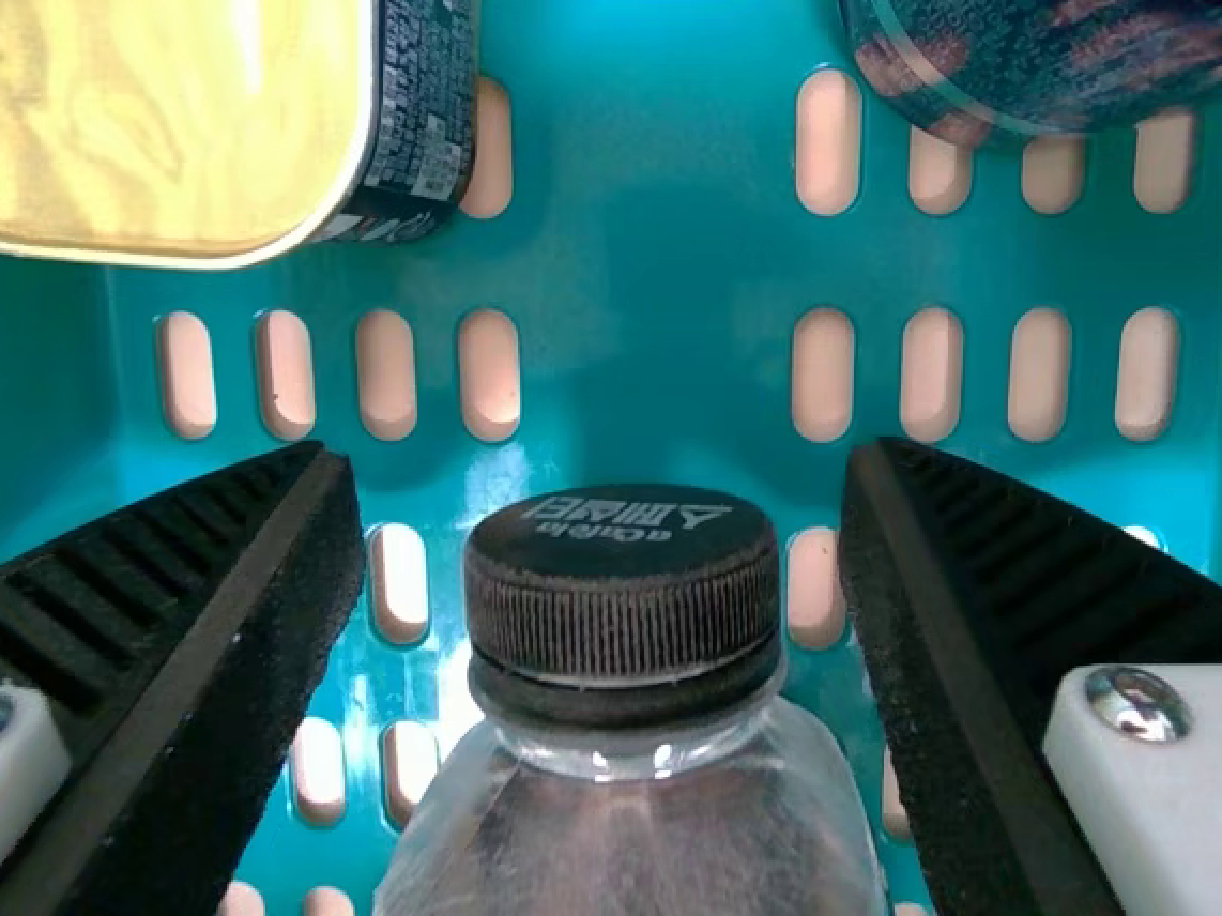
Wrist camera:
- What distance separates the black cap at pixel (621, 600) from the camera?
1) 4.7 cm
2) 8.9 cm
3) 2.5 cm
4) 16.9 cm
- 2)
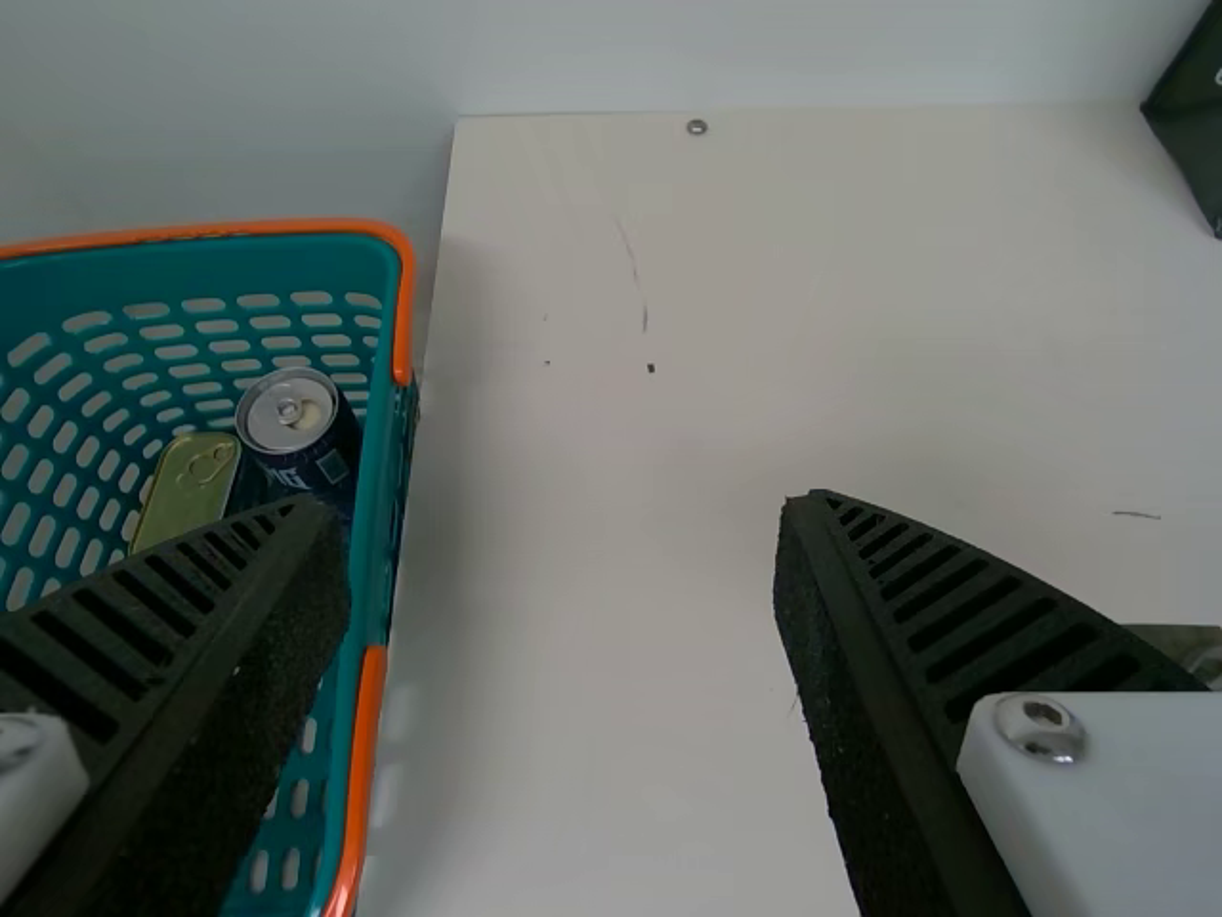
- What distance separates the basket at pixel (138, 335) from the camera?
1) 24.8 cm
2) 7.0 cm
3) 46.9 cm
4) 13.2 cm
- 3)
